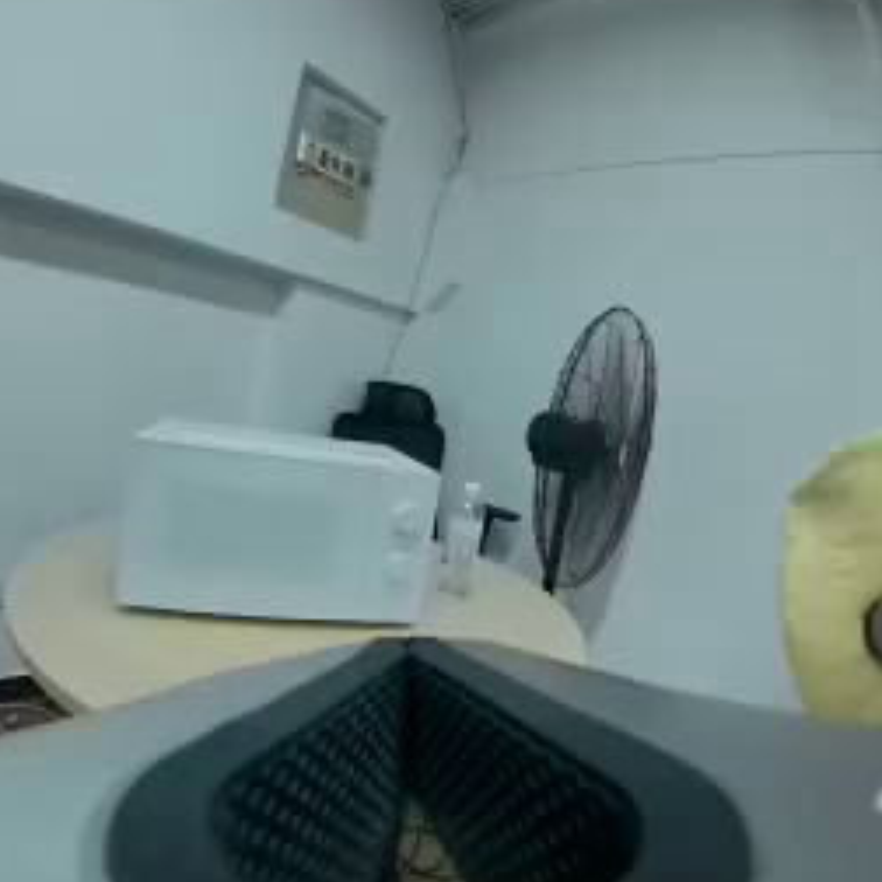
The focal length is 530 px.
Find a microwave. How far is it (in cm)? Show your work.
Pixel: (246, 523)
Edge pixels: (124, 511), (427, 538)
Apparent size = sqrt((427 - 124)^2 + (538 - 511)^2) = 304 px
Physical size: about 44.9 cm
Distance = focal length * physical size / apparent size = 530 * 44.9 / 304 = 78.3 cm
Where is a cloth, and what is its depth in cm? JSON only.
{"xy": [866, 523], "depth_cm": 16.3}
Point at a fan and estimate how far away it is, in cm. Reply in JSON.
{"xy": [586, 442], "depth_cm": 141.2}
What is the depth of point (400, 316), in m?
2.307
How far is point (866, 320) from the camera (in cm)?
131.3
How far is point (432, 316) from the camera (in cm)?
233.9
